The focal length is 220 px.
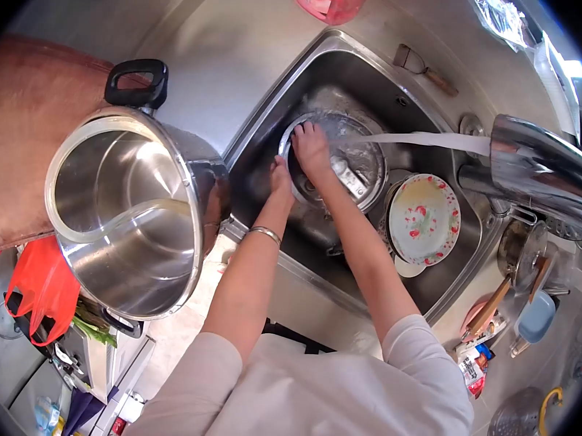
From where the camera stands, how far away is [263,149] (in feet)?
1.576

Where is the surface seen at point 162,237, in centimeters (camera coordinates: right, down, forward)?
(-21.7, 3.0, 33.1)

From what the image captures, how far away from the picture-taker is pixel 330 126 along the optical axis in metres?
0.496

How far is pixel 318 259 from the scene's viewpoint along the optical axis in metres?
0.484

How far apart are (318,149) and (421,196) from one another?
0.805 ft

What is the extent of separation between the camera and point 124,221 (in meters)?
0.302

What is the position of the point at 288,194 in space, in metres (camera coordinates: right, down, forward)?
(-0.004, -0.043, 0.410)

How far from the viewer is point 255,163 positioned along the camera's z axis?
1.597ft

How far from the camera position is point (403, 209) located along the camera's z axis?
0.431 m

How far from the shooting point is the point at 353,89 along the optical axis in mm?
422

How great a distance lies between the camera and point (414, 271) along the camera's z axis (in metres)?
0.538

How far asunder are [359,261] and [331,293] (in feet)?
0.346

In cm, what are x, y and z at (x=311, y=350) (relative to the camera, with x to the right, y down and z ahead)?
(4.8, 29.1, 42.7)

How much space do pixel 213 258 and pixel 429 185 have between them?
0.464 m

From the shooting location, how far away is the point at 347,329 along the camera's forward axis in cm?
42.0
